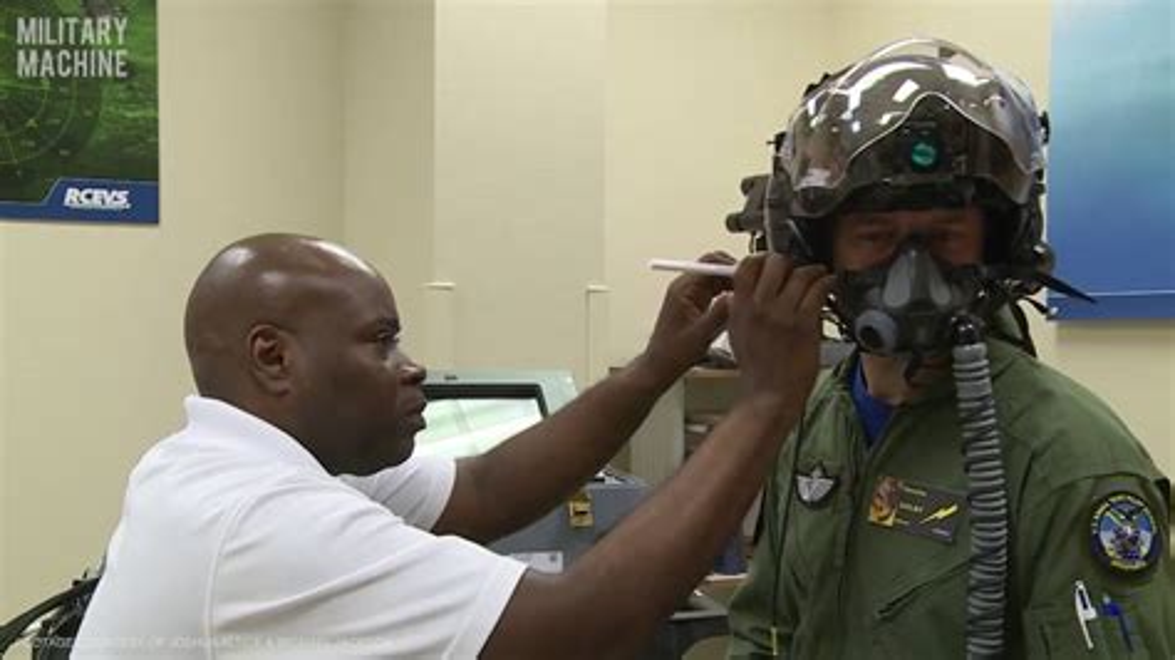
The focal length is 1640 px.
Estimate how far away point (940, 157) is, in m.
1.723
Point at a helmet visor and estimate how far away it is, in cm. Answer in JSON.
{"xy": [908, 137], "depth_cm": 172.6}
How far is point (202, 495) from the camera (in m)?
1.664
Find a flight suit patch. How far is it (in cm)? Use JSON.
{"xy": [915, 509], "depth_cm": 176.6}
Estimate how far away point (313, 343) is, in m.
1.800
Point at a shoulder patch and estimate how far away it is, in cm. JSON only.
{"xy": [1124, 534], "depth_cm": 161.4}
